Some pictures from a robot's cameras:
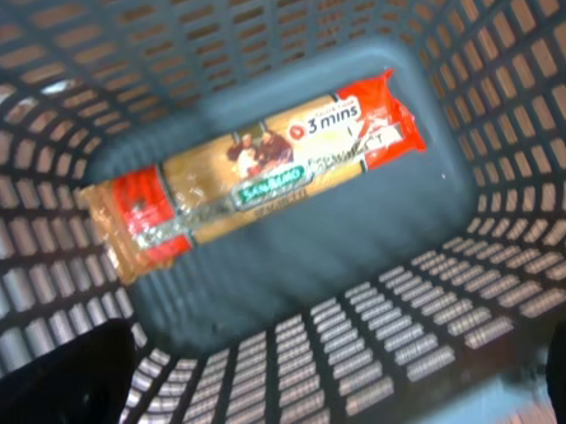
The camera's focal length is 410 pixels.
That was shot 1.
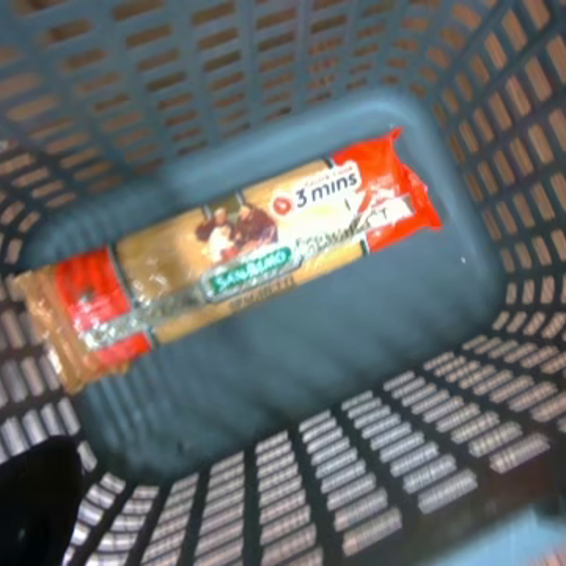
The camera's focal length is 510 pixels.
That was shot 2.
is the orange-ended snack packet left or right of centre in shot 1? Left
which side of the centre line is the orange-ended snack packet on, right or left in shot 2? Left
